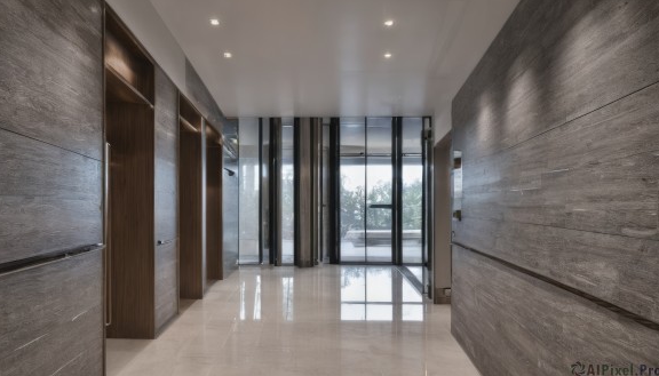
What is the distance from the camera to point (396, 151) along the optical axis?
30.8 feet

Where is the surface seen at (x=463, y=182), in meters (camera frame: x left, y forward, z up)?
(-1.48, 4.01, 0.06)

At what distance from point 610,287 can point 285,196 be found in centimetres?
796

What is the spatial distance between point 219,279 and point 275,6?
540cm

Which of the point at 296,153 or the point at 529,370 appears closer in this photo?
the point at 529,370

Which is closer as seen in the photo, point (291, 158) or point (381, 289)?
point (381, 289)

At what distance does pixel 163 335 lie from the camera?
13.6 feet

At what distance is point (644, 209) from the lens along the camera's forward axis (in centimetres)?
144

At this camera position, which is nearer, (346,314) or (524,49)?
(524,49)

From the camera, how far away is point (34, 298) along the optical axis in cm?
201

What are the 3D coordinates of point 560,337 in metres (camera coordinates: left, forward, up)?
(-1.27, 2.01, -0.83)

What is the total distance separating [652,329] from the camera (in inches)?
54.6

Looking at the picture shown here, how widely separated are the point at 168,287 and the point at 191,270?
1409mm

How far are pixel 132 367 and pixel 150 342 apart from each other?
614 mm

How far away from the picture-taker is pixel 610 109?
5.41ft

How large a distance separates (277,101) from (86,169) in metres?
4.69

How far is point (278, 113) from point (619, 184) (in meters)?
7.10

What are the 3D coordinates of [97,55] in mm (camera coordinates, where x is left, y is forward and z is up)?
(1692, 2682, 969)

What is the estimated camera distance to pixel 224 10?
3618 millimetres

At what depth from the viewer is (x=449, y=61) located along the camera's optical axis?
451 cm

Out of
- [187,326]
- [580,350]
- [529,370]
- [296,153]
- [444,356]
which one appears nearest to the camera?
[580,350]

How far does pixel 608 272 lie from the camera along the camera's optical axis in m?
1.65

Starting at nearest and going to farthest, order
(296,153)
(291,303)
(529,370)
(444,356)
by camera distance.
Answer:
(529,370)
(444,356)
(291,303)
(296,153)
